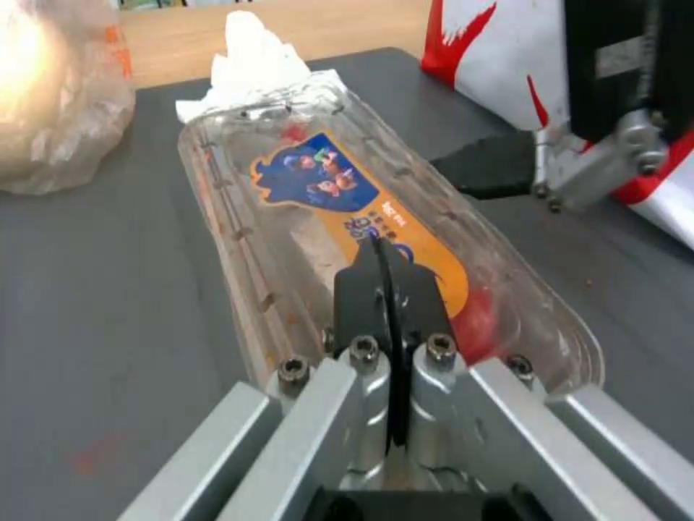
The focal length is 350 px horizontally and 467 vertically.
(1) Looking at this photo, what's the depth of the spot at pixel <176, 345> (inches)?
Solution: 6.0 inches
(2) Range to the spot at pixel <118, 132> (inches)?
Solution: 9.1 inches
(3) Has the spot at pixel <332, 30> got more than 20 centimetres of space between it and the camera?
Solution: Yes
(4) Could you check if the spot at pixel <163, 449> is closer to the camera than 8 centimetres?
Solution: No
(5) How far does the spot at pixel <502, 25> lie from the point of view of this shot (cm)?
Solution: 26.0 centimetres
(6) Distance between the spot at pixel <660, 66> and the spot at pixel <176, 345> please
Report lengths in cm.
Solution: 19.4 centimetres
